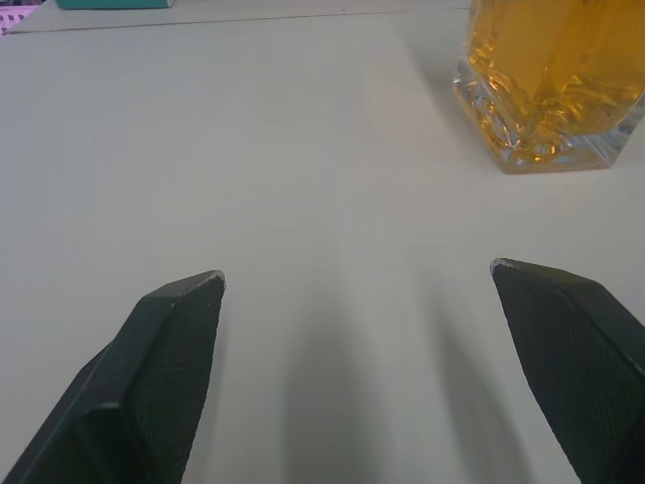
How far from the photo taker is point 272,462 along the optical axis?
0.323ft

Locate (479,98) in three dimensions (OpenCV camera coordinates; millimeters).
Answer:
(82, -74, 204)

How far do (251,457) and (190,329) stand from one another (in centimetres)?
4.3

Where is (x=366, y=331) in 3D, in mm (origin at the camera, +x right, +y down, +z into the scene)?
(14, 28, 125)

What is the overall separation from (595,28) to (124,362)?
0.177m

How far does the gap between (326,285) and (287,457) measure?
5.5 centimetres

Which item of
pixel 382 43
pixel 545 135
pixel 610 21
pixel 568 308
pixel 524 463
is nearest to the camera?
pixel 568 308

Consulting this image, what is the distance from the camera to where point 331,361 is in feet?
0.386

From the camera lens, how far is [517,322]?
0.087 m

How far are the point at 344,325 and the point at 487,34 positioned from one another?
16.1cm

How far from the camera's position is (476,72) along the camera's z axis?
20.5cm

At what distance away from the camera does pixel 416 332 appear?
0.125m

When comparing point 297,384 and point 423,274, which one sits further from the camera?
point 423,274

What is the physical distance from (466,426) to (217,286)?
0.075 m

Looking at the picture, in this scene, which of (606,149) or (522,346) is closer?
(522,346)

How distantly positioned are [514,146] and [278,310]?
0.423ft

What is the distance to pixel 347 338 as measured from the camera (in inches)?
4.84

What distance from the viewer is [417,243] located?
149mm

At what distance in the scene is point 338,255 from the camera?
0.479ft

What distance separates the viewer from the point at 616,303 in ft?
0.226

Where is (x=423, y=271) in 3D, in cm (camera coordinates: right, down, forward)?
(3.6, 1.1, 14.0)

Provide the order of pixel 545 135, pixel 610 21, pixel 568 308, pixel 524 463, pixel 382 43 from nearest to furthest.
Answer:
1. pixel 568 308
2. pixel 524 463
3. pixel 610 21
4. pixel 545 135
5. pixel 382 43

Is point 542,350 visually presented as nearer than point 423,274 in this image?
Yes
